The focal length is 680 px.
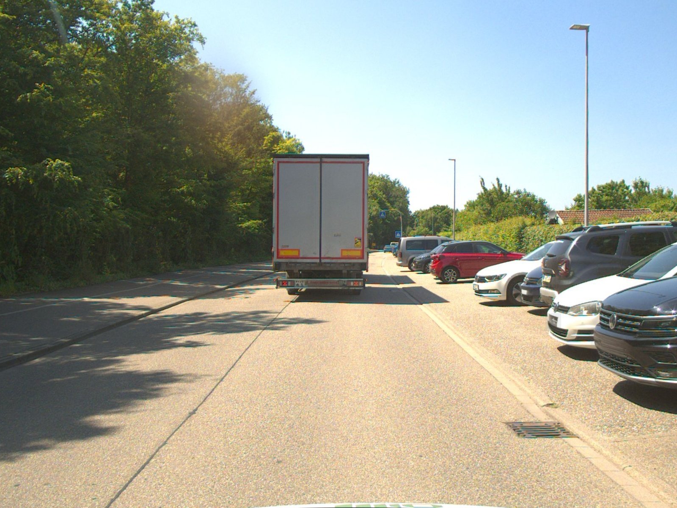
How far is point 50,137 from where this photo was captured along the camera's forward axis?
2275 cm

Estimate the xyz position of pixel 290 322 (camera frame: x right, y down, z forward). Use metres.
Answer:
(-0.90, 1.23, 12.78)

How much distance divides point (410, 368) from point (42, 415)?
13.7 feet

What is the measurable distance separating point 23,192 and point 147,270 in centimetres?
1086

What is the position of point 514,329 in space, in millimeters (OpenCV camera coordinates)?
(2968, 1213, 11462)

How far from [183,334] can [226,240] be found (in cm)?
3991

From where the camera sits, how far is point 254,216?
63216mm

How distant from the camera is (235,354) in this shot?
9.36 m

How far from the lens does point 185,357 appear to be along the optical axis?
9.29 meters

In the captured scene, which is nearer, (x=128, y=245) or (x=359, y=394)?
(x=359, y=394)

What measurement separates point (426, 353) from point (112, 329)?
657 centimetres

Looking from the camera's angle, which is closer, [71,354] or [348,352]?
[348,352]

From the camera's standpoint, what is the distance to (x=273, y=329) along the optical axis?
11836 millimetres

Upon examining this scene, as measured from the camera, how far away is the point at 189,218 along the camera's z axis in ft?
138

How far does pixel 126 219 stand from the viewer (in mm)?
29765

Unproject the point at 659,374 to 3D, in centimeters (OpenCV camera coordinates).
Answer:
(292, 105, 618)

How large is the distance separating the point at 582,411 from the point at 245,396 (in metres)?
3.25

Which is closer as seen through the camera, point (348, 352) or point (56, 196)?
point (348, 352)

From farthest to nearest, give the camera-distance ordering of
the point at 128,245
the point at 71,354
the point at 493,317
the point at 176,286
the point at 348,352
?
the point at 128,245
the point at 176,286
the point at 493,317
the point at 71,354
the point at 348,352

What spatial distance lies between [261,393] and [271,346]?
3.02 m

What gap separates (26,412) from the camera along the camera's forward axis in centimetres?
651

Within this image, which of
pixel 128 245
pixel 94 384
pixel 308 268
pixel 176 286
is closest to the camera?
pixel 94 384

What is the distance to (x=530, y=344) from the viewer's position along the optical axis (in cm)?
985
